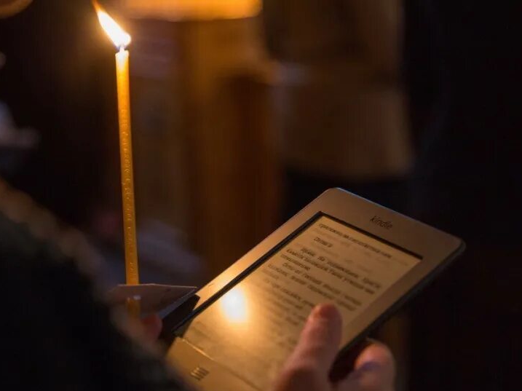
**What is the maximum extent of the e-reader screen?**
Approx. 13.0 centimeters.

